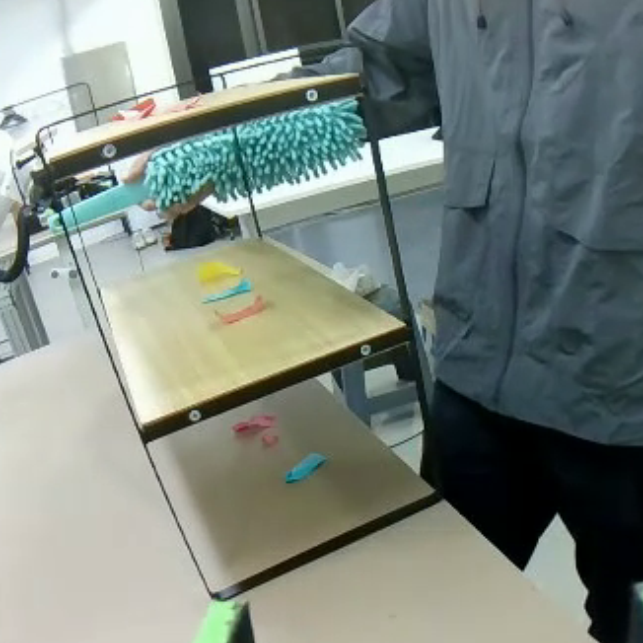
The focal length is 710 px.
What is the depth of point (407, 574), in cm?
52.0
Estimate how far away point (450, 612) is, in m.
0.481
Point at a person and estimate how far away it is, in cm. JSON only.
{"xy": [628, 212], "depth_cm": 54.8}
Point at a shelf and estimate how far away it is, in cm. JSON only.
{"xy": [294, 342], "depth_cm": 51.6}
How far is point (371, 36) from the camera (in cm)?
71.0
